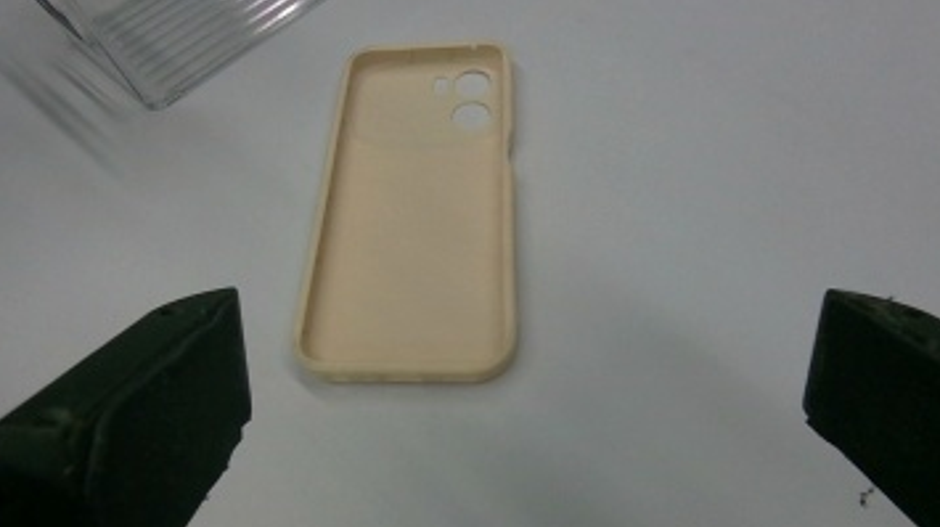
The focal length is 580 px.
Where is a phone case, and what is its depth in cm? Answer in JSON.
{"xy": [409, 300], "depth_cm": 22.0}
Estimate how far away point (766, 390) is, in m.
0.19
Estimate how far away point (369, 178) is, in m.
0.25
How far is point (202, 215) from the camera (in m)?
0.25
